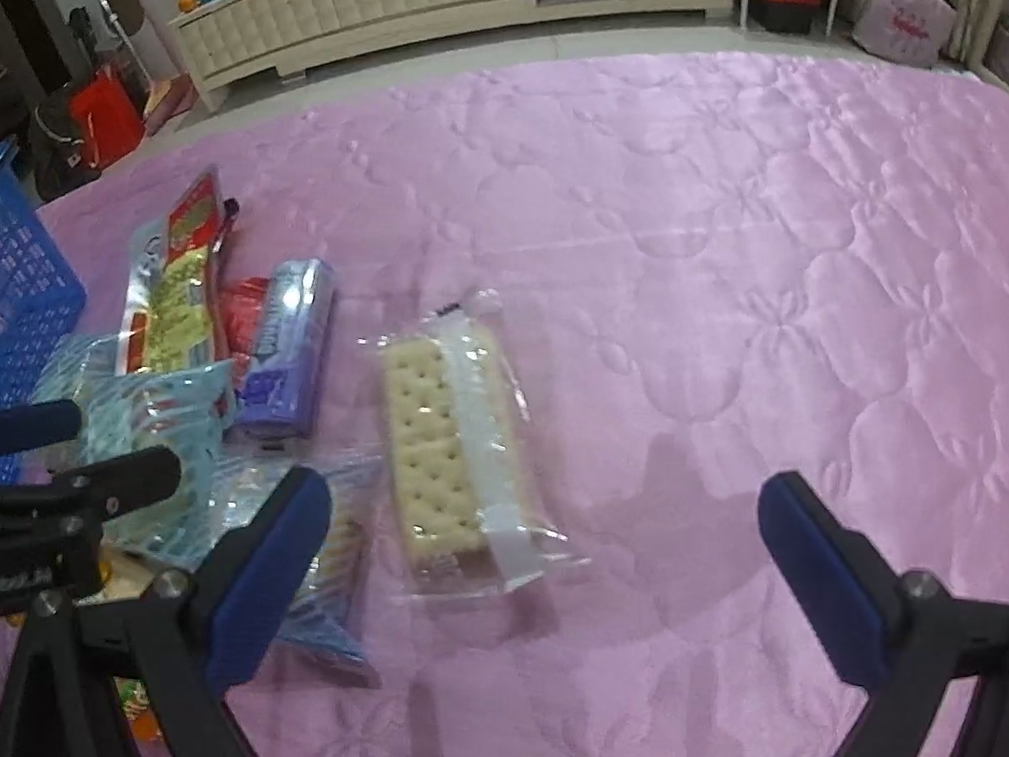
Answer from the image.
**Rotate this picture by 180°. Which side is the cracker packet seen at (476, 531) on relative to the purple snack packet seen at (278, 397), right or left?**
left

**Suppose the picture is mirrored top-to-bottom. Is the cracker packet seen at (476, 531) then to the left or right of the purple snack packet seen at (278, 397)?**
right

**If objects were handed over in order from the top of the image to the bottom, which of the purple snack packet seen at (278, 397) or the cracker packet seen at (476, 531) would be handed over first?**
the purple snack packet

